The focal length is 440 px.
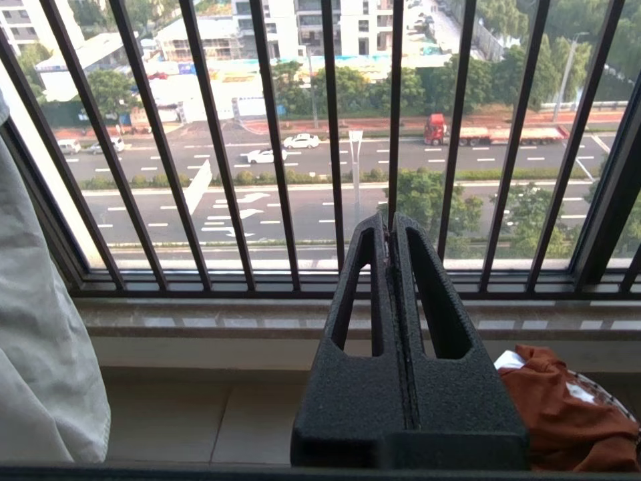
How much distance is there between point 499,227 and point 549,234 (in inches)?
5.00

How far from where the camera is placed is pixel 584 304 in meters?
1.13

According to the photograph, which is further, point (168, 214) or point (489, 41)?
point (168, 214)

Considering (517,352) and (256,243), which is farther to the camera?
(256,243)

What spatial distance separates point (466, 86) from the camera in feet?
2.77

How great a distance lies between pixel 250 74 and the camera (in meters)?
0.88

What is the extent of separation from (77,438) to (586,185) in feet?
3.79

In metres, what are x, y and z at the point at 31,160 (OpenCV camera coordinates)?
(-0.704, -0.194, 1.107)

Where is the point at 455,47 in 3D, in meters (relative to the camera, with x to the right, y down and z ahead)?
(0.252, -0.360, 0.799)

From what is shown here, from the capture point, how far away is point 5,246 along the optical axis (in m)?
0.62

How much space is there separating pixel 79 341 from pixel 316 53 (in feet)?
2.23

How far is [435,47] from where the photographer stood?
80.5 cm

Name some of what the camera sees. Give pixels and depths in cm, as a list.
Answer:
- garment (562,415): 73.2 cm

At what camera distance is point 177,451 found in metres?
1.20

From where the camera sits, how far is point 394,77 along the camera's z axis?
0.85 m

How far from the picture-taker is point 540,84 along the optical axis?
825 millimetres

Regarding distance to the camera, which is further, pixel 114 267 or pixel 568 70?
pixel 114 267

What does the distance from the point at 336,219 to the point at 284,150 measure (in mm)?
215
